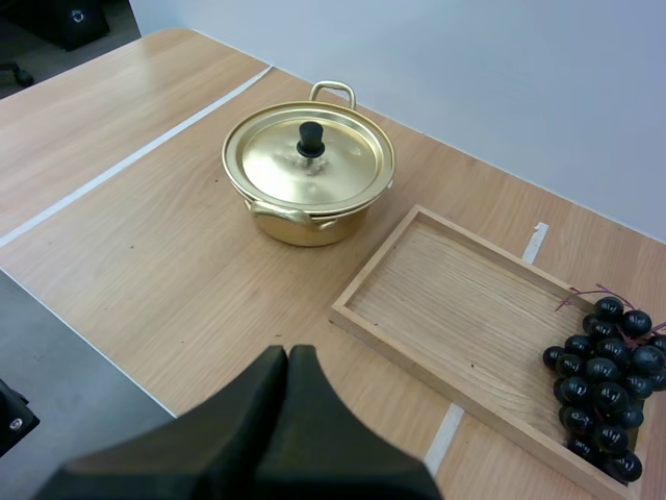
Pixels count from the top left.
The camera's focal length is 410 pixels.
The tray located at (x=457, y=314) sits thirty-eight centimetres from the camera.
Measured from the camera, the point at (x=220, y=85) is fifty-nine centimetres away.
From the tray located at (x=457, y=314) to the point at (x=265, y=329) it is eighteen centimetres.
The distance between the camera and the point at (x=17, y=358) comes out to one hundred two centimetres.
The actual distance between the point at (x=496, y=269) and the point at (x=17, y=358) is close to one hundred eighteen centimetres.
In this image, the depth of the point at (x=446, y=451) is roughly thirty-one centimetres.
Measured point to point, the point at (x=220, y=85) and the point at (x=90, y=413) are eighty-four centimetres apart.
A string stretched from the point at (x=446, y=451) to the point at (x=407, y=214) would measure twenty-five centimetres.
